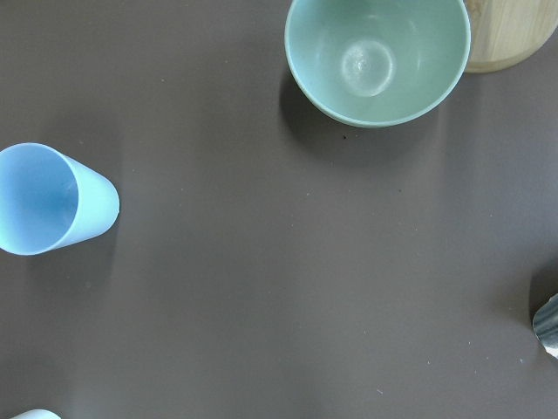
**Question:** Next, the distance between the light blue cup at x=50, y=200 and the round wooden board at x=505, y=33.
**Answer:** 41.3 cm

